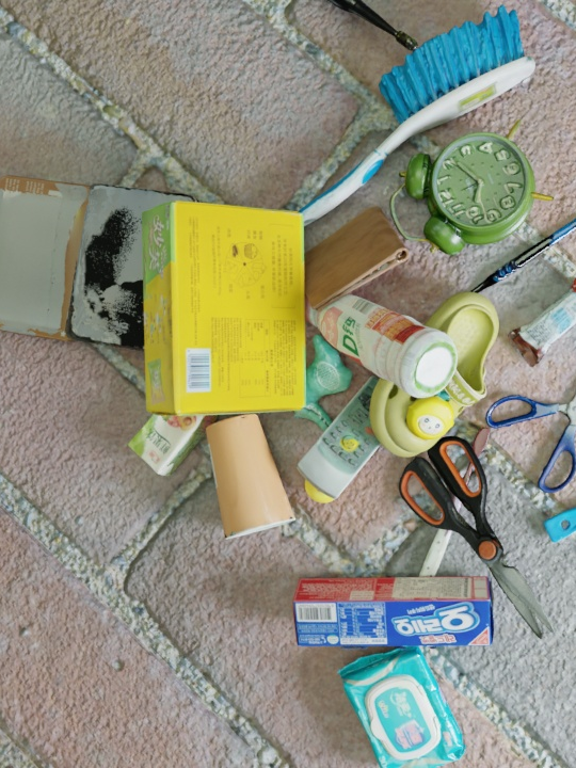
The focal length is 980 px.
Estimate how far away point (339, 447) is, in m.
1.029
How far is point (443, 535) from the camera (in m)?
1.039
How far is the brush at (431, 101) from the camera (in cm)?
103.9
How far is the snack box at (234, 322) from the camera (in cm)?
100.2
